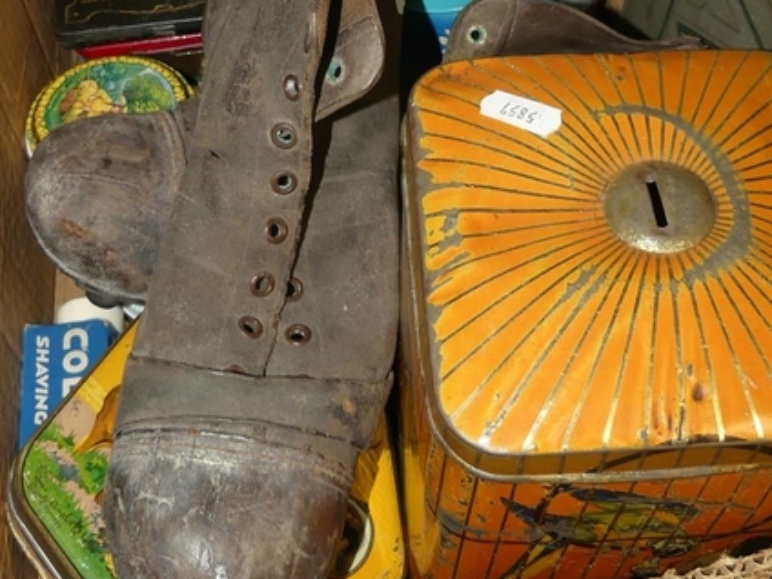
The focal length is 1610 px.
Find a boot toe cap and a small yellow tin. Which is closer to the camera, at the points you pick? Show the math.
Boot toe cap: pixel (219, 528), depth ≈ 61.8 cm
Small yellow tin: pixel (81, 521), depth ≈ 69.2 cm
Depths: 61.8 < 69.2
Closer to the camera: boot toe cap
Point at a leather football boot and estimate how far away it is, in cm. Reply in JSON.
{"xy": [274, 259], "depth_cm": 64.5}
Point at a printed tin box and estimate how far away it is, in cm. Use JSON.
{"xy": [609, 319], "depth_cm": 59.3}
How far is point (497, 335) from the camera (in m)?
0.592
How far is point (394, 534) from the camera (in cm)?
69.5
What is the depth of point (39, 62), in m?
0.839
